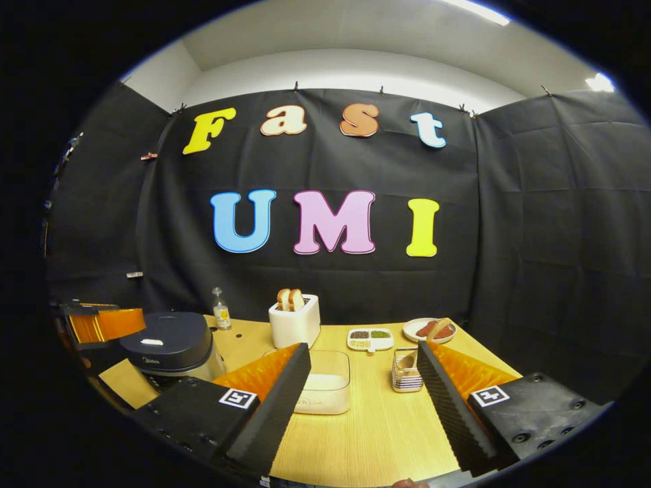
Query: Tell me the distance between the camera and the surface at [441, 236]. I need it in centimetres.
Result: Approximately 99.9cm.
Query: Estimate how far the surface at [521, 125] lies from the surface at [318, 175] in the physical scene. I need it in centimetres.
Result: Approximately 132.3cm.
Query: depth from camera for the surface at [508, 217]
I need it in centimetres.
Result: Approximately 84.8cm.
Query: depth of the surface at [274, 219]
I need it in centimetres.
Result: Approximately 93.0cm.
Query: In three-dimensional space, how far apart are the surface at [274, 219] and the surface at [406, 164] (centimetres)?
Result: Approximately 72.2cm.
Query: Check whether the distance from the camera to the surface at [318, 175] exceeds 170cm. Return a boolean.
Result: False
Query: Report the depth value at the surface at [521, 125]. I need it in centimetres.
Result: Approximately 71.8cm.
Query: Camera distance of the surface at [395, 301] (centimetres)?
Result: Approximately 97.6cm.
